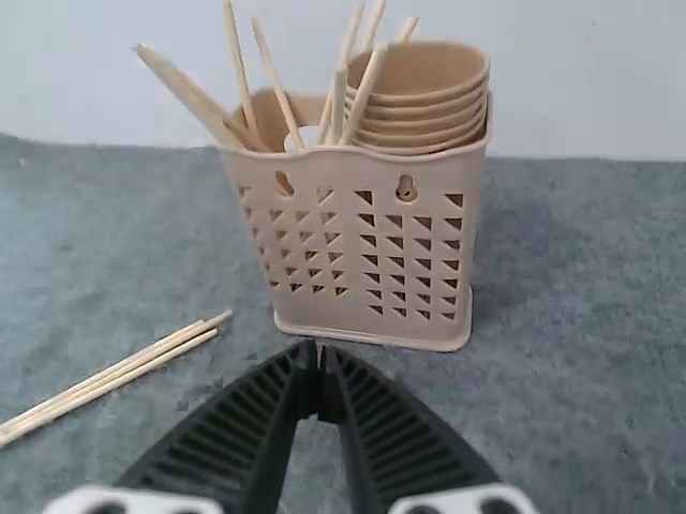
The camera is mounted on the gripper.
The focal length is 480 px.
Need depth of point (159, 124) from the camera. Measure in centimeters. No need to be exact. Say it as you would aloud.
Sixty-three centimetres
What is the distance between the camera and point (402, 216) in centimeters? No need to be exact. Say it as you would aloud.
Twenty-six centimetres
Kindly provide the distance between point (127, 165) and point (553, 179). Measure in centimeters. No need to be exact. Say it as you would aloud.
Forty-eight centimetres
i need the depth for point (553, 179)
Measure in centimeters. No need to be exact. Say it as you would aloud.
Forty-six centimetres
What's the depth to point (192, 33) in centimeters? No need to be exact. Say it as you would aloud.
Fifty-three centimetres
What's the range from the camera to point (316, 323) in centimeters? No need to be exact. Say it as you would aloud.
Thirty-four centimetres
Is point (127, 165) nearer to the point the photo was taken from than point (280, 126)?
No
